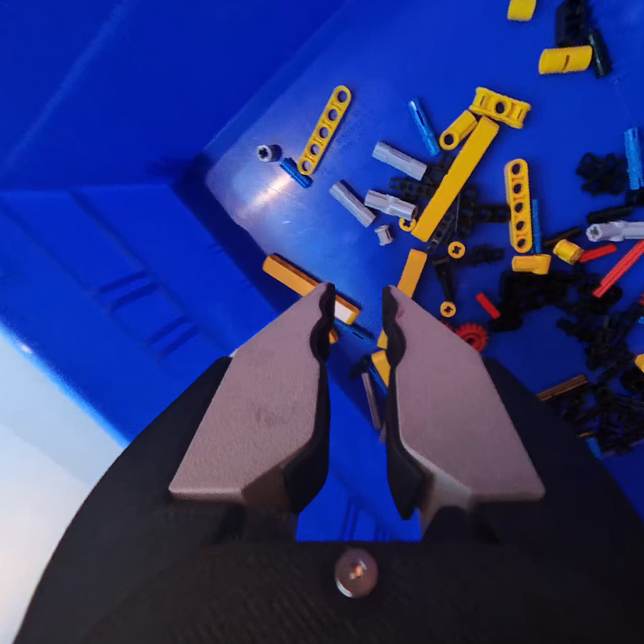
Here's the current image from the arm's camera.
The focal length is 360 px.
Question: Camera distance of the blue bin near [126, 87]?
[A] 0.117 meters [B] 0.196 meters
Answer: [A]

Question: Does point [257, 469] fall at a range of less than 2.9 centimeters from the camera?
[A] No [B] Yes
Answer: [A]

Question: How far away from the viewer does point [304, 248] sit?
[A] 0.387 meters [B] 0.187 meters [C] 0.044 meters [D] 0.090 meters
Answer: [B]

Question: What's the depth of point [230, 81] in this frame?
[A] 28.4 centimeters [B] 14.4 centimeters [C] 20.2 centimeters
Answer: [B]

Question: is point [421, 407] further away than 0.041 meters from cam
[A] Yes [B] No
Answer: [A]

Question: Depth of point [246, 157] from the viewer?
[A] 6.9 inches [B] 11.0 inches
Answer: [A]

